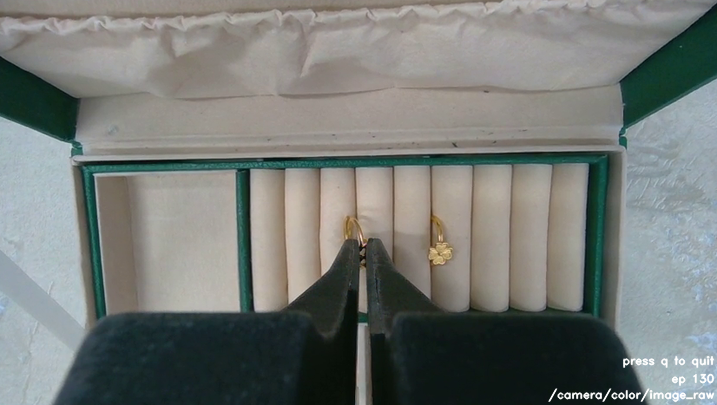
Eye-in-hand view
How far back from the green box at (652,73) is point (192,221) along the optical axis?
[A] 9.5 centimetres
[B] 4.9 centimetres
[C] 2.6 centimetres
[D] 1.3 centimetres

B

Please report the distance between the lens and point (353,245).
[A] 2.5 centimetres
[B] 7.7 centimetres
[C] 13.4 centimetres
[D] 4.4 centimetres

C

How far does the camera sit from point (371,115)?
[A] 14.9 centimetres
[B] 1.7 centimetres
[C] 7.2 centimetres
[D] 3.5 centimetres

A

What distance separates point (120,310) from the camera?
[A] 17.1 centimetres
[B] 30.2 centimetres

A

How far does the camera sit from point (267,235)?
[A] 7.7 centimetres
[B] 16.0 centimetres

B

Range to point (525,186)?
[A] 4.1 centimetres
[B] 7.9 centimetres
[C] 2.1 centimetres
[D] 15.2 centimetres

D

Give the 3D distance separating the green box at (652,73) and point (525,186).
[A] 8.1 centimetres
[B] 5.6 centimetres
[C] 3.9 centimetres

B

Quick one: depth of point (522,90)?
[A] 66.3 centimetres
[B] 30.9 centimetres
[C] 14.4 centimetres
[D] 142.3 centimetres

C

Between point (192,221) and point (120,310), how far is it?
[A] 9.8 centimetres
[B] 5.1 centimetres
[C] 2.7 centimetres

B

